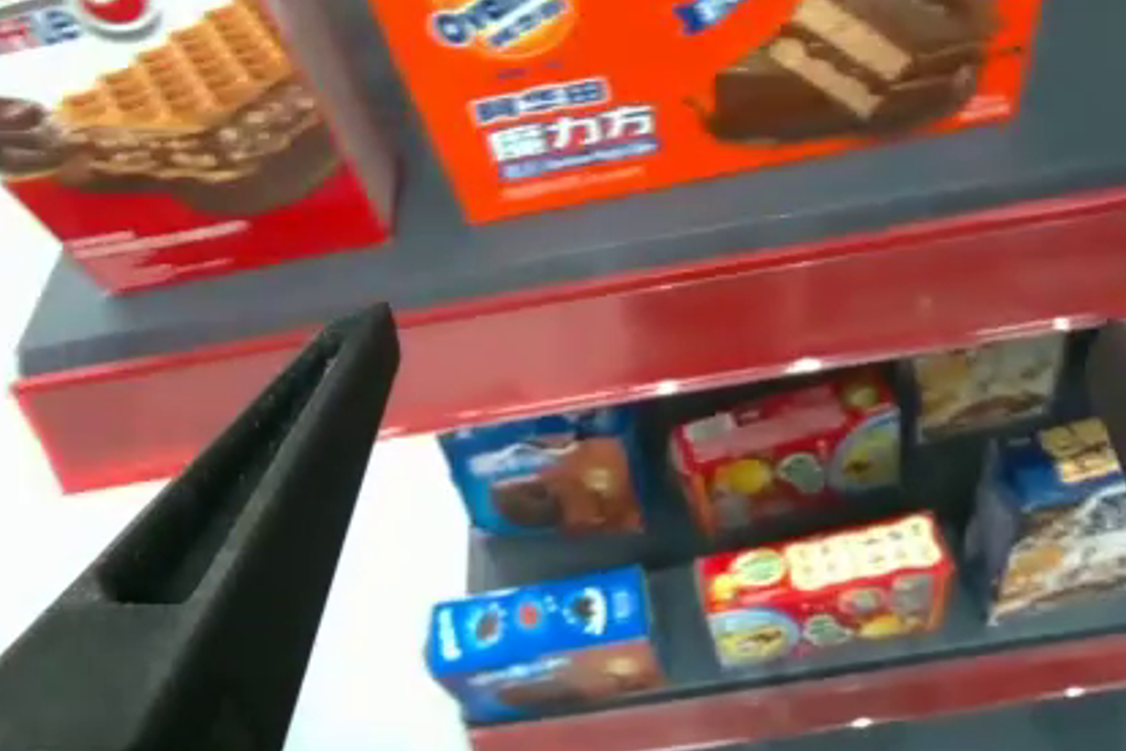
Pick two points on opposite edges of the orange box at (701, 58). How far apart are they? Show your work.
Actual size: about 16.8 cm
Opposite edges: (395, 58), (1029, 58)
Size in pixels = 1029 - 395 = 634 px
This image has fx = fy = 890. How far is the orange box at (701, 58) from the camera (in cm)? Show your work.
Distance = focal length * actual size / size in pixels = 890 * 16.8 / 634 = 23.6 cm
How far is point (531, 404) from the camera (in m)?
0.259
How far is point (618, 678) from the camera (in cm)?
54.4
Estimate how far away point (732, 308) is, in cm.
25.0
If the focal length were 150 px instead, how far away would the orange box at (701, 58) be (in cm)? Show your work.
Distance = focal length * actual size / size in pixels = 150 * 16.8 / 634 = 4.0 cm
